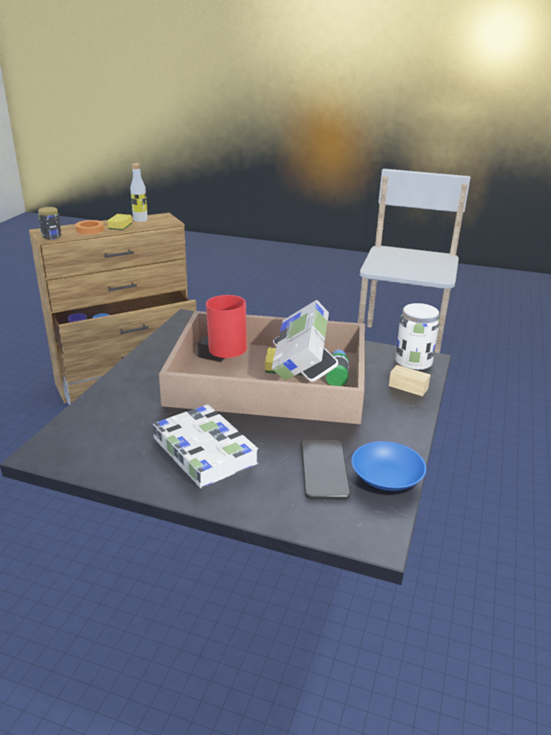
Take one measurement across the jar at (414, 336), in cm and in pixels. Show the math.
True span ≈ 8.2 cm
Edges: (398, 334), (435, 339)
Span in the image = √((435 − 398)² + (339 − 334)²) = 37 px
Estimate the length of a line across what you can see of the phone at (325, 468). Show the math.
True span ≈ 7.5 cm
Edges: (303, 471), (346, 467)
Span in the image = √((346 − 303)² + (471 − 467)²) = 43 px
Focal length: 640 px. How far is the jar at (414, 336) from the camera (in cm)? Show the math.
Distance from the camera = focal length × true span / span in the image = 640 × 8.2 / 37 = 141.8 cm
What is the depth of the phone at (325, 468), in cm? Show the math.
Distance from the camera = focal length × true span / span in the image = 640 × 7.5 / 43 = 111.6 cm
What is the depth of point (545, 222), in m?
4.173
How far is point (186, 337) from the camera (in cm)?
140.3
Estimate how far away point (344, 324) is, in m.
1.469
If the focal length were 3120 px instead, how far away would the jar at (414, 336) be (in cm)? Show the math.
Distance from the camera = focal length × true span / span in the image = 3120 × 8.2 / 37 = 691.5 cm
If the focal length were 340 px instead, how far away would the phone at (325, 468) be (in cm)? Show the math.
Distance from the camera = focal length × true span / span in the image = 340 × 7.5 / 43 = 59.3 cm
